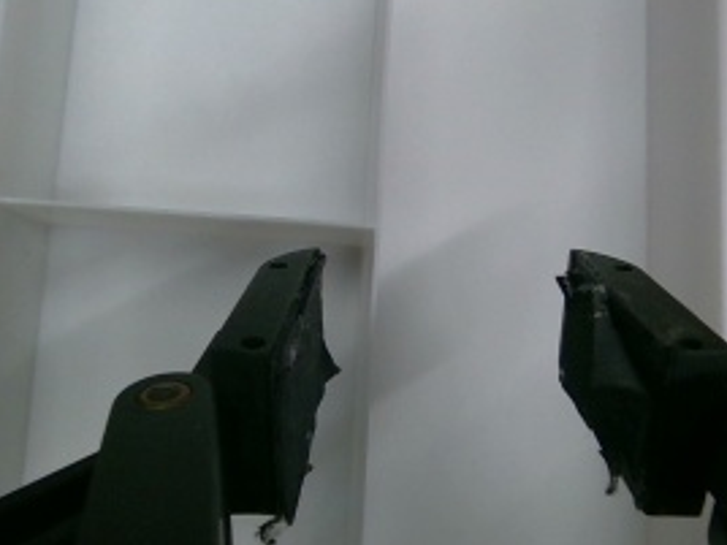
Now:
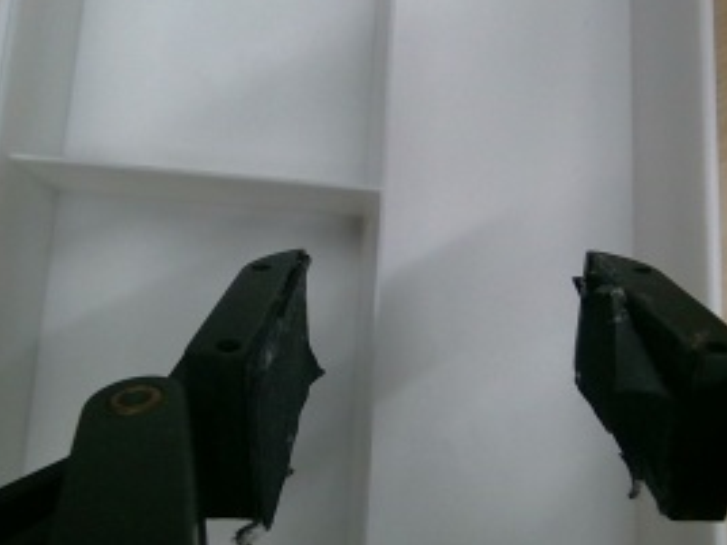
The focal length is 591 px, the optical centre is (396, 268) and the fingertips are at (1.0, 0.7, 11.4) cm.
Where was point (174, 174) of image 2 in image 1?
[162, 213]
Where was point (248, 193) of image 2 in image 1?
[240, 226]
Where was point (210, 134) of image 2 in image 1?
[203, 162]
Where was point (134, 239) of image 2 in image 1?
[127, 271]
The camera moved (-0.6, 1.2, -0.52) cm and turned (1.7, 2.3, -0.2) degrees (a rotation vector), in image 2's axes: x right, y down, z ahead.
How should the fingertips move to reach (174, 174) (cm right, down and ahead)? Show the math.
Same point in image 1: (162, 213)
Lens distortion: small
Corrected for the turn = (162, 213) rotated by (-1.7, -2.3, 0.2) degrees = (135, 229)
Parallax in y = 229 - 174 = 55 px
Pixels from centre = 229 - 268 = -39 px
Depth = (focal length · move down - pixels from centre · move ahead) / parallax = (591 · 1.2 - (-39) · (-0.52)) / 55 = (709.2 - 20.28) / 55 = 688.92 / 55 = 12.5 cm
Right of the camera = (x - centre x) · depth / focal length = (174 - 396) · 12.5 / 591 = -4.7 cm
Down from the camera = (y - centre y) · depth / focal length = (174 - 268) · 12.5 / 591 = -2.0 cm
From the fingertips = (right, down, depth) - fingertips = (-4.7, -2.0, 12.5) - (1.0, 0.7, 11.4) = (-5.7, -2.7, 1.1) cm
If I closed now, would that point be between the fingertips? no
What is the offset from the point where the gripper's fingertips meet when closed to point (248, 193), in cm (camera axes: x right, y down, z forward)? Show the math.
Same point in image 1: (240, 226)
Lens distortion: small
Corrected for the turn = (240, 226) rotated by (-1.7, -2.3, 0.2) degrees = (215, 243)
Parallax in y = 243 - 193 = 50 px
Pixels from centre = 243 - 268 = -25 px
Depth = (focal length · move down - pixels from centre · move ahead) / parallax = (591 · 1.2 - (-25) · (-0.52)) / 50 = (709.2 - 13) / 50 = 696.2 / 50 = 13.9 cm
Right of the camera = (x - centre x) · depth / focal length = (248 - 396) · 13.9 / 591 = -3.5 cm
Down from the camera = (y - centre y) · depth / focal length = (193 - 268) · 13.9 / 591 = -1.8 cm
From the fingertips = (right, down, depth) - fingertips = (-3.5, -1.8, 13.9) - (1.0, 0.7, 11.4) = (-4.5, -2.5, 2.5) cm
If I closed now, would that point be between the fingertips? no
